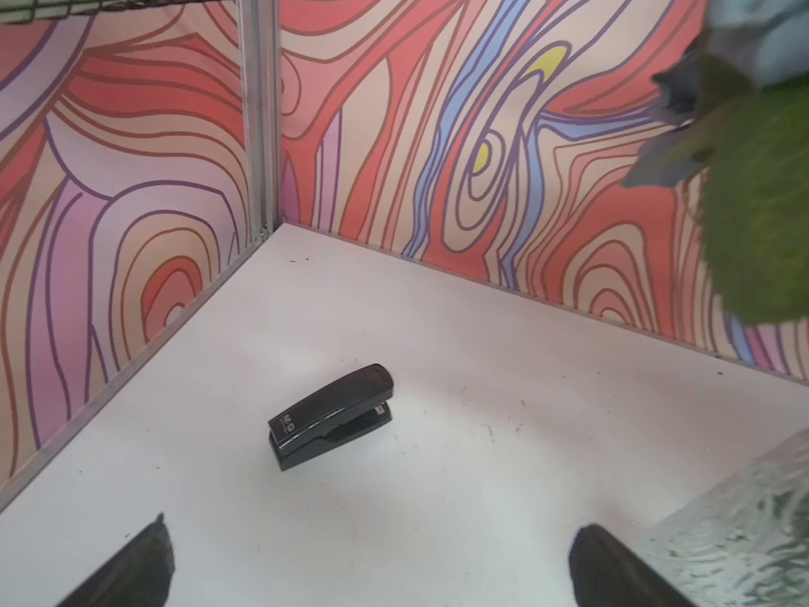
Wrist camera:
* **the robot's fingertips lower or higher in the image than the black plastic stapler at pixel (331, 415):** Lower.
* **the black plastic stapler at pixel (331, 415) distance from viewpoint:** 302 mm.
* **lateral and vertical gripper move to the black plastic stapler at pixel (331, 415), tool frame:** 27 mm left, 110 mm down.
